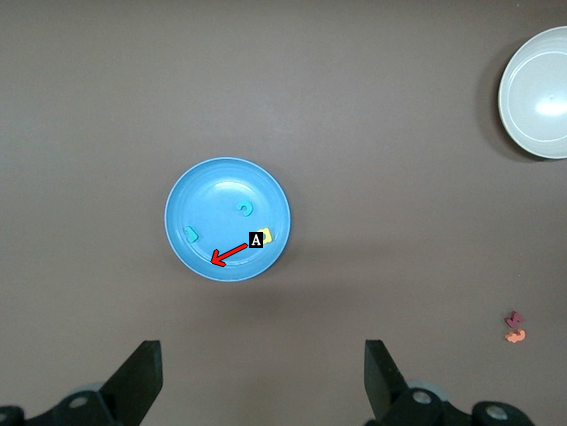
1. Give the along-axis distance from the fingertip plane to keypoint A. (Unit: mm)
400 mm
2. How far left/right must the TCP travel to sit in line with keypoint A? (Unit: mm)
110 mm left
